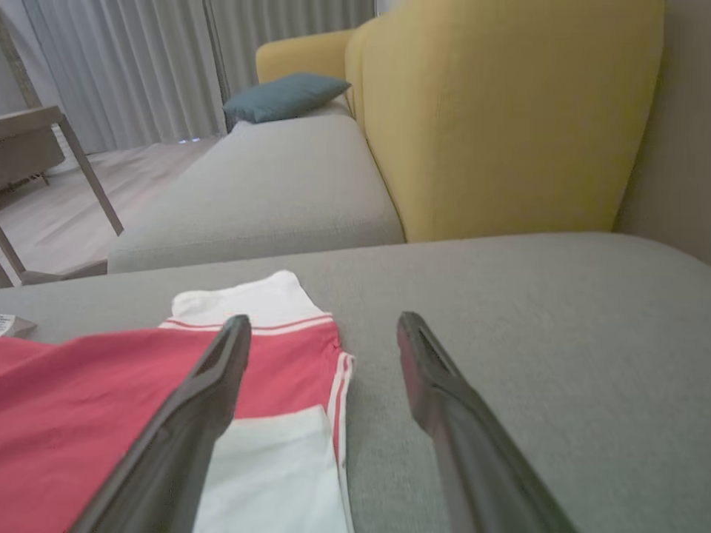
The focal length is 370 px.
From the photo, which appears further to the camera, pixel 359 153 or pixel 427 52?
pixel 359 153

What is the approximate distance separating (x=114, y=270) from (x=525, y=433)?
2.302 ft

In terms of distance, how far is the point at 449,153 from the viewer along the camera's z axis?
0.536 m

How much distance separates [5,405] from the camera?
0.245 m

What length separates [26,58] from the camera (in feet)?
9.423

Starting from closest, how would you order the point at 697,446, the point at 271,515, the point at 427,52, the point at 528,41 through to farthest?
the point at 271,515, the point at 697,446, the point at 528,41, the point at 427,52

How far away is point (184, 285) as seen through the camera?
0.419 meters

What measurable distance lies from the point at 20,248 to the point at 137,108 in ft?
7.954

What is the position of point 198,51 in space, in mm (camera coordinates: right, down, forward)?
(-1412, -1941, 3277)

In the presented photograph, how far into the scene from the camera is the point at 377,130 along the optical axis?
100.3 centimetres

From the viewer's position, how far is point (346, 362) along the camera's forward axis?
9.67 inches

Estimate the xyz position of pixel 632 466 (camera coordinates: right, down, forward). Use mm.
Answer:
(157, 113, 207)

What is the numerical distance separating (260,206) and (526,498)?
0.671 metres

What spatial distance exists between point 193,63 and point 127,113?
2.769 ft

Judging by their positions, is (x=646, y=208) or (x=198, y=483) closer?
(x=198, y=483)

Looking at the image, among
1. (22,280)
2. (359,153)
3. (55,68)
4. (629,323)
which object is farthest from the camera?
(55,68)

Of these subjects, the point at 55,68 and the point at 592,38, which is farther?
the point at 55,68

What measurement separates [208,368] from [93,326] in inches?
14.13

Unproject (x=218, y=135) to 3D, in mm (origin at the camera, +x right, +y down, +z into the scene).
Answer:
(-1374, -1306, 3623)

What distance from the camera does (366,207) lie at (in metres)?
0.683

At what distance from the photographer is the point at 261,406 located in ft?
0.785

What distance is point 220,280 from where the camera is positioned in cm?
41.8

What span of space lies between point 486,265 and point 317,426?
27.0 cm
